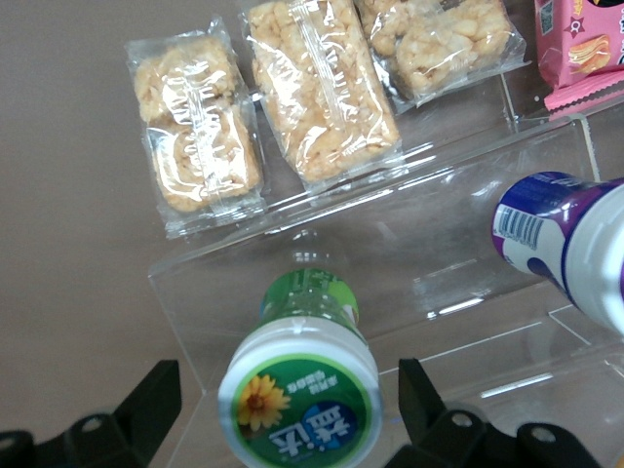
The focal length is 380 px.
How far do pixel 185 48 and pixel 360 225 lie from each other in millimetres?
162

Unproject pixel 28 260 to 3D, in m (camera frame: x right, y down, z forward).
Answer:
(-0.227, 0.021, 0.294)

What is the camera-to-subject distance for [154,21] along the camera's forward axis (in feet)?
0.854

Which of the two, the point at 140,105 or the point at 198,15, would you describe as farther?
the point at 198,15

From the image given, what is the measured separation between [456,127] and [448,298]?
128mm

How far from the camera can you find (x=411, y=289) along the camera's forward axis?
11.38 inches

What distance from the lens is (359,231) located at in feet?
0.921

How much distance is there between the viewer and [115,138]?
275 mm

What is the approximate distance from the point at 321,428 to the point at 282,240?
17.5cm

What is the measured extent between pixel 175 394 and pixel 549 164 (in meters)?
0.275

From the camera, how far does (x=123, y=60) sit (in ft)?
0.871

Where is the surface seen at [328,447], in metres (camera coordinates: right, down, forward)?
(0.004, 0.070, 0.123)

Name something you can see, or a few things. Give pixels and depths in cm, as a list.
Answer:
- green gum (299,387): 11.8 cm

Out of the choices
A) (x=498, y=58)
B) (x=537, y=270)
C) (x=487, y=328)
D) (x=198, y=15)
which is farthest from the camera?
(x=487, y=328)

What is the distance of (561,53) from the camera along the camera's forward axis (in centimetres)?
19.8

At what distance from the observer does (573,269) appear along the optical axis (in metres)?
0.124

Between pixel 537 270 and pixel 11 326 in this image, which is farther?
pixel 11 326

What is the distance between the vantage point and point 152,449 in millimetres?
115
